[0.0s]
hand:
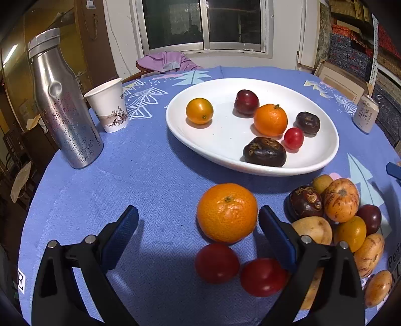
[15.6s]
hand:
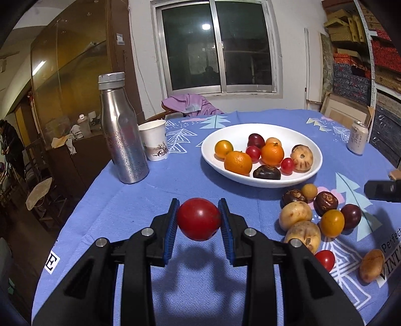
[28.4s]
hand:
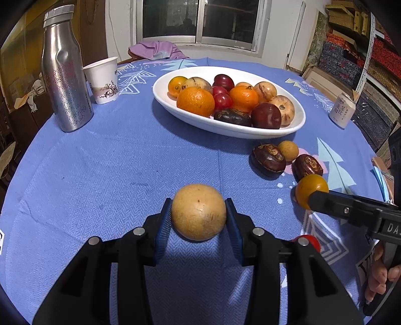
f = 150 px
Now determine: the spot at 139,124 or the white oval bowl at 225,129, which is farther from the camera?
The spot at 139,124.

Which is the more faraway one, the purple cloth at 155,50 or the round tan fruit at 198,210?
The purple cloth.

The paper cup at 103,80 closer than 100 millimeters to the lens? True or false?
False.

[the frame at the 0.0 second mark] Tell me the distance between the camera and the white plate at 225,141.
189 millimeters.

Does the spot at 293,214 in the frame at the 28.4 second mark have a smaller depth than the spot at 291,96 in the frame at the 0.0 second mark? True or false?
True.

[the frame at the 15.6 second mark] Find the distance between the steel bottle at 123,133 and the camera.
243 millimeters.

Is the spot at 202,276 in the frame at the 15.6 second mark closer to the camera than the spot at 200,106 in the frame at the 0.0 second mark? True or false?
True.

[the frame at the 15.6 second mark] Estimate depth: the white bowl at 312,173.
190 millimeters.

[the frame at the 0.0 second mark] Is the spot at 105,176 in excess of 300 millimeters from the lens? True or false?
False.

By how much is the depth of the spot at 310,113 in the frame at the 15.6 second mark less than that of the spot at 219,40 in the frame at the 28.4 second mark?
521 millimeters.

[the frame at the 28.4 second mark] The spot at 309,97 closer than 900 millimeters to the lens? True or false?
True.

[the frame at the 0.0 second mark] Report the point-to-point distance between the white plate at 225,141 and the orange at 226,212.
112 millimeters.

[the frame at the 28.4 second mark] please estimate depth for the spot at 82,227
102 millimeters.

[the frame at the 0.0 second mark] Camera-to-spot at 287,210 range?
128 millimeters.

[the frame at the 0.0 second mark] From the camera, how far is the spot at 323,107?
269 millimeters.

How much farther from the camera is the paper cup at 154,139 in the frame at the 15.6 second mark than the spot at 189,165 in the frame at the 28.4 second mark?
168 millimeters.

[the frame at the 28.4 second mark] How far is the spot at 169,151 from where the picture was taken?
170 millimeters.

